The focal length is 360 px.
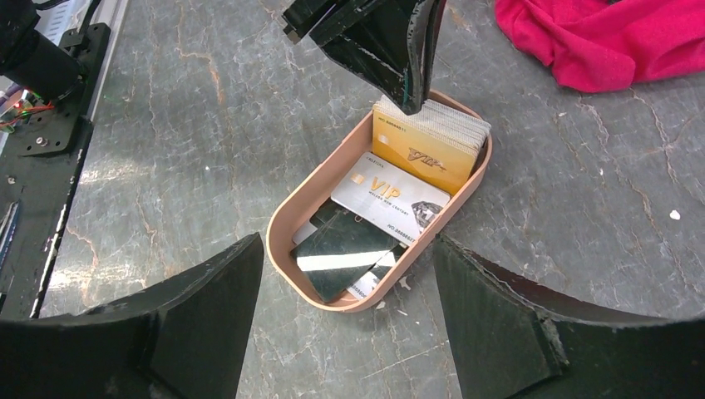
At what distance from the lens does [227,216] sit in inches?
13.37

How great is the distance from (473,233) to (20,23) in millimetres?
491

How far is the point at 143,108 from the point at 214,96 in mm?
93

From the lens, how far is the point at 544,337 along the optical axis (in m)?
0.06

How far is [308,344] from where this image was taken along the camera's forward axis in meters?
0.28

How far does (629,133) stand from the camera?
0.947 ft

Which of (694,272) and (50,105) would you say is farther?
(50,105)

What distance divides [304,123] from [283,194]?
3.08 inches

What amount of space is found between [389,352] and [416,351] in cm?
2.0

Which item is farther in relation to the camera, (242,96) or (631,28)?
(242,96)

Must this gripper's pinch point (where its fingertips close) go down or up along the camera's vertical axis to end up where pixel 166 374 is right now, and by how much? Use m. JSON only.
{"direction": "down", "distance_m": 0.018}

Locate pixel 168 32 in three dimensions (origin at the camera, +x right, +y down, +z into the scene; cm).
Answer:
(-23.6, -21.9, 46.2)

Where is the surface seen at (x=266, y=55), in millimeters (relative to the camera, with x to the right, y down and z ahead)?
(-96, -166, 408)

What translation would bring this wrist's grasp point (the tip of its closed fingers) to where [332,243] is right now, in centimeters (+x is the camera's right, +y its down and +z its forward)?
(-1.4, 1.8, 14.6)

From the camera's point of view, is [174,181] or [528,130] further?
[174,181]

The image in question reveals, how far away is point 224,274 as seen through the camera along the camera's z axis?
0.339 ft

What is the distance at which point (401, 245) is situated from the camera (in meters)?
0.28

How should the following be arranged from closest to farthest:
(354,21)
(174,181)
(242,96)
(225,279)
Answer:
(225,279) < (354,21) < (174,181) < (242,96)

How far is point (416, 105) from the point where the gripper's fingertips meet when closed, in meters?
0.13

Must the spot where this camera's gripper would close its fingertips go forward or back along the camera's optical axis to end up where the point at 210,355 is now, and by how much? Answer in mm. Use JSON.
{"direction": "back", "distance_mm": 55}

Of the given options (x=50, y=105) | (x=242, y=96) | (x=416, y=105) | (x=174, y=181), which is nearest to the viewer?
(x=416, y=105)

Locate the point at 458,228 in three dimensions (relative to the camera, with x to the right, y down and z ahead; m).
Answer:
(0.087, 0.022, 0.290)

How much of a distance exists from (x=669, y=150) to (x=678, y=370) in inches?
12.63

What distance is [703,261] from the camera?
0.808 feet

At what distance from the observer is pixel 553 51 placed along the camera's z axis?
12.22 inches

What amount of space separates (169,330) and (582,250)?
284 millimetres

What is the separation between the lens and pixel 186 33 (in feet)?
1.49
